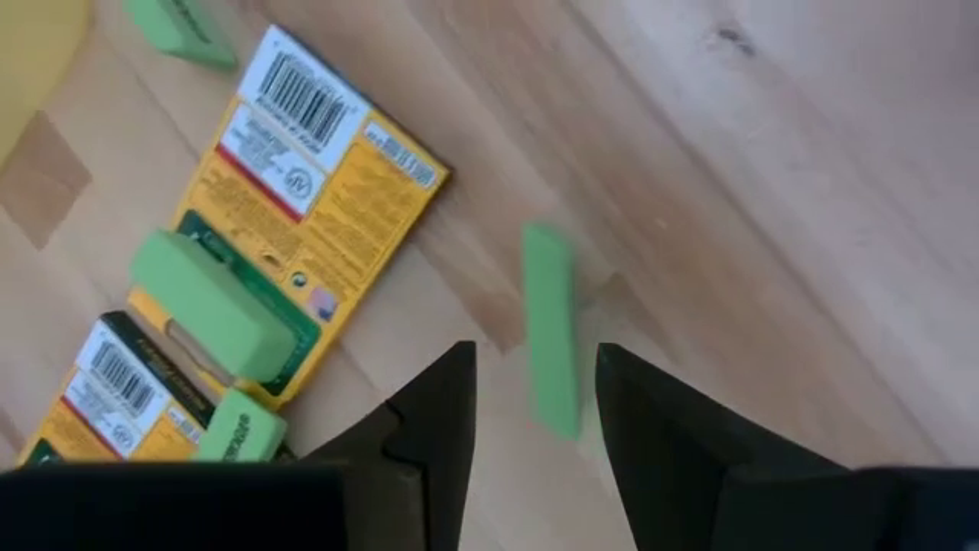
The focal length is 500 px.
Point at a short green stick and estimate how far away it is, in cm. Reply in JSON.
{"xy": [551, 328], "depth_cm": 14.1}
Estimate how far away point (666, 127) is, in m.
0.130
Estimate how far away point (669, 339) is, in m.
0.139
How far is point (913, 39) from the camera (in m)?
0.113
